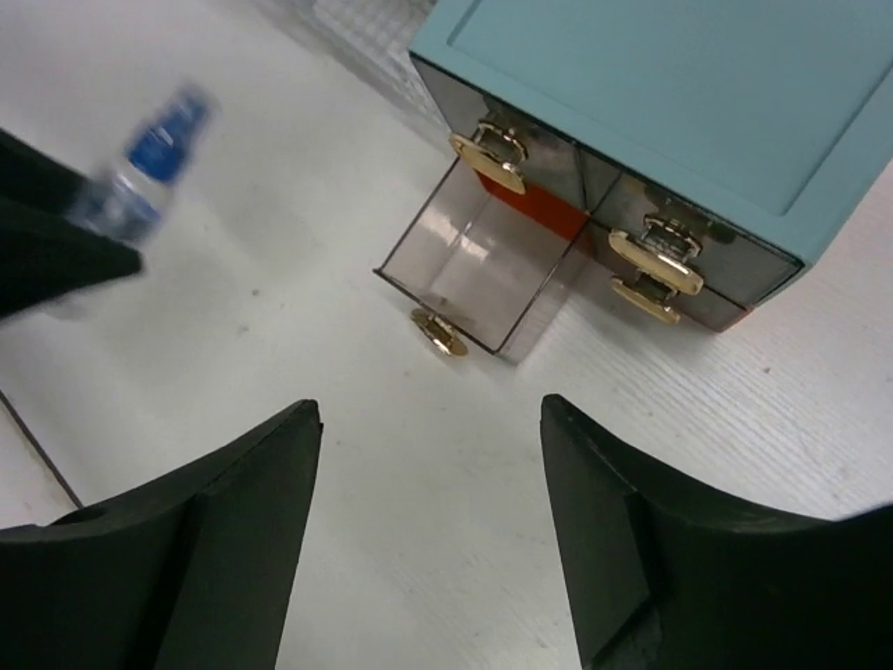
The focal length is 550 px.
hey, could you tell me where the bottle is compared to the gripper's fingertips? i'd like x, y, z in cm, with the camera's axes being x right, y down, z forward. (-14.2, -8.0, 9.7)
